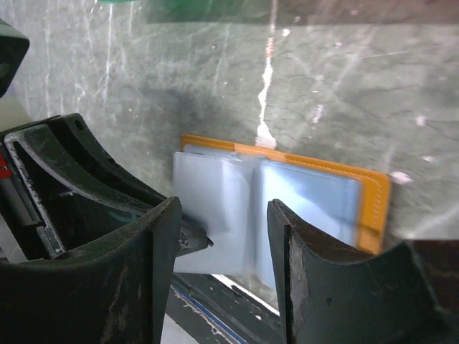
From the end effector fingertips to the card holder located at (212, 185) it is 0.042 m.
